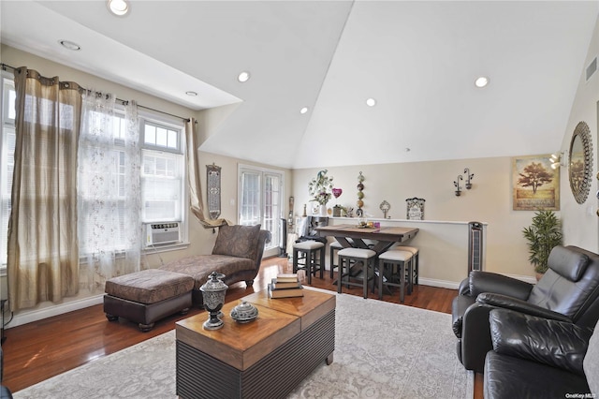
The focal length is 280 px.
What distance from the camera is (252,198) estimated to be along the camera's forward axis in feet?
19.7

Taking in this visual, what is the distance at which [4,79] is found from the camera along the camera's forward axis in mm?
2791

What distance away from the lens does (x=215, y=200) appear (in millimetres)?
5047

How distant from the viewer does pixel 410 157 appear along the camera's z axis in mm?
5457

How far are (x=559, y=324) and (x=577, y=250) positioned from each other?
2.79 ft

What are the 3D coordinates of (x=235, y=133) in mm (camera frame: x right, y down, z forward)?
(-1098, -1130, 4859)

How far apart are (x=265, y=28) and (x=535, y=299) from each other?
370cm

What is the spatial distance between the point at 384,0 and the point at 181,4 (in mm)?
2262

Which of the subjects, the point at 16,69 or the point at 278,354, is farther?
the point at 16,69

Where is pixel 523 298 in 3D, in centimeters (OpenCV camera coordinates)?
(193, 85, 245)

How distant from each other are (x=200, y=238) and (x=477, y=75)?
16.0 feet

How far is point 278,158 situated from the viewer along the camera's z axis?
6.35 m

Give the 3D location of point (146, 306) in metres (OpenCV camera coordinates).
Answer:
(-1.50, 1.05, 2.79)

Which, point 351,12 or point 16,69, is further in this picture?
point 351,12

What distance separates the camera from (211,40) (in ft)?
9.99

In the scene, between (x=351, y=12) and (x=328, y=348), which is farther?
(x=351, y=12)

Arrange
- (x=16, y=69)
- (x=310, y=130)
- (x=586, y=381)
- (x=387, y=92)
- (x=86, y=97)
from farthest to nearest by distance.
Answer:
(x=310, y=130)
(x=387, y=92)
(x=86, y=97)
(x=16, y=69)
(x=586, y=381)

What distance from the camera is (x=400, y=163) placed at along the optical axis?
18.4 ft

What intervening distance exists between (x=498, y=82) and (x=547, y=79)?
21.5 inches

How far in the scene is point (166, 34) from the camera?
278 centimetres

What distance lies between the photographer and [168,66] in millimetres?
3211

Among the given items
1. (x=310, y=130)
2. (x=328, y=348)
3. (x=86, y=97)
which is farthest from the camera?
(x=310, y=130)

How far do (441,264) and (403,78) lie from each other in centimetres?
292
